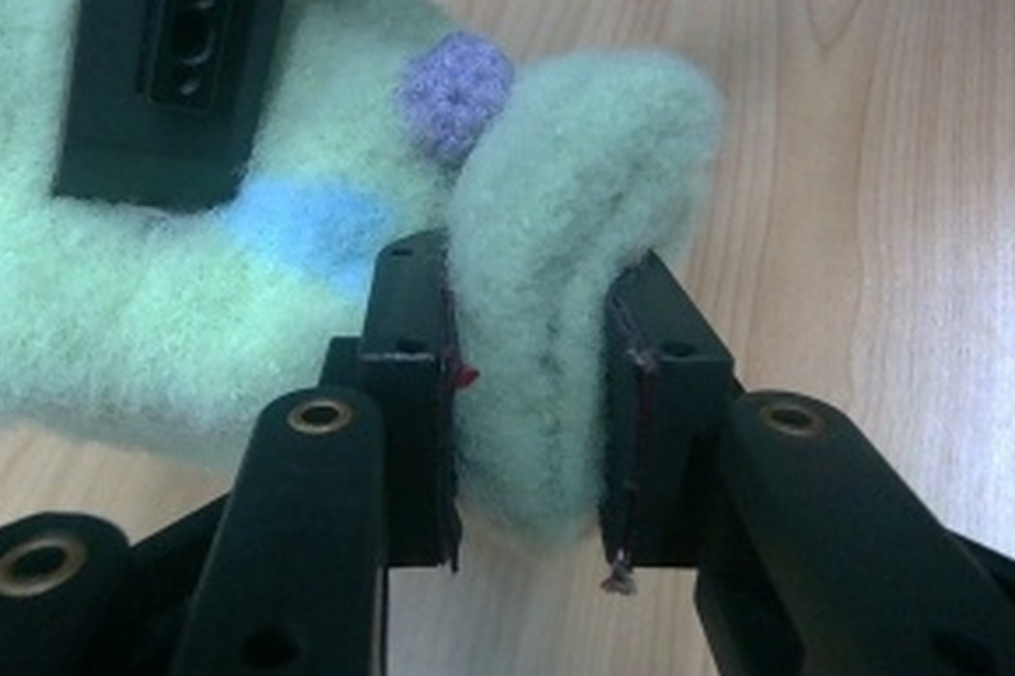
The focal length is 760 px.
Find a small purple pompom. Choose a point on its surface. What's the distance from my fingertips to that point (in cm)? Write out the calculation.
Where the fingertips would meet: pixel (505, 324), depth ~ 11.4 cm
Small purple pompom: pixel (456, 96), depth ~ 8.9 cm
Ahead = object depth - fingertip depth = 8.9 - 11.4 = -2.5 cm
Right of the fingertips ~ -0.8 cm
Down from the fingertips ~ -2.8 cm
Total distance = sqrt(ahead**2 + right**2 + down**2) = sqrt((-2.5)**2 + (-0.8)**2 + (-2.8)**2) = 3.8 cm
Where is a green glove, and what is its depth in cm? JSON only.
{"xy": [540, 327], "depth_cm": 8.5}
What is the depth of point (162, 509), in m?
0.215
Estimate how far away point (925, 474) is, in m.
0.154
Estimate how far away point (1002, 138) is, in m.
0.179
